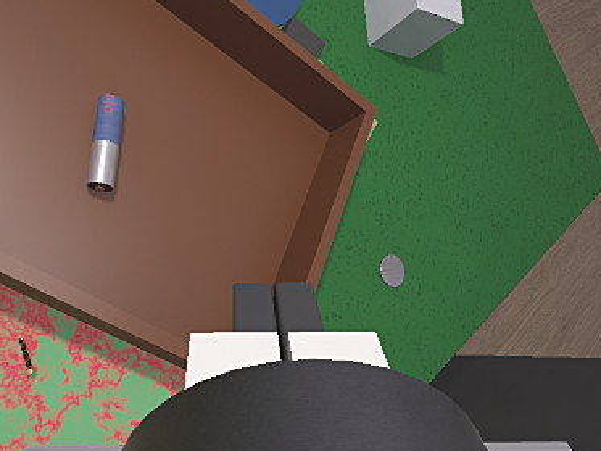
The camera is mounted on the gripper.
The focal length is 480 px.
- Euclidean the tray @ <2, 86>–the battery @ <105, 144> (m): 0.058
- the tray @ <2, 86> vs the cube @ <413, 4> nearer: tray
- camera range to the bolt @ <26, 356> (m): 0.208
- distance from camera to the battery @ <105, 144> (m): 0.241
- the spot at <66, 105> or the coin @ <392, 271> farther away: coin @ <392, 271>
